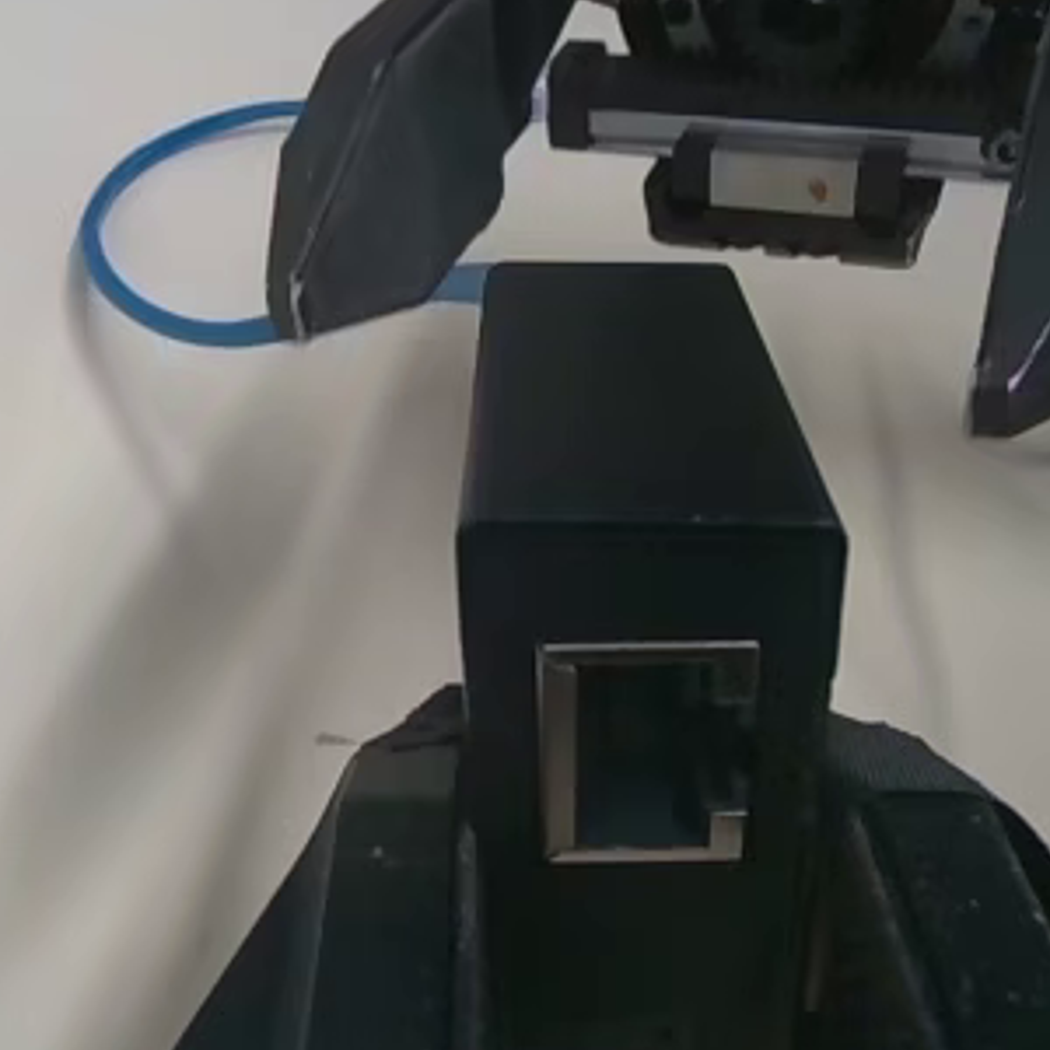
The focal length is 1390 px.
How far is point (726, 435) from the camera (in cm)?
8.2
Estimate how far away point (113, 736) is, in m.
0.208
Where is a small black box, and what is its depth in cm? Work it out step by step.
Pixel: (649, 533)
Edge pixels: (467, 764), (817, 764)
Apparent size = 817 - 467 = 350 px
Physical size ≈ 1.9 cm
Distance = focal length · physical size / apparent size = 1390 · 1.9 / 350 = 7.5 cm
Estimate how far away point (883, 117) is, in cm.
16.4
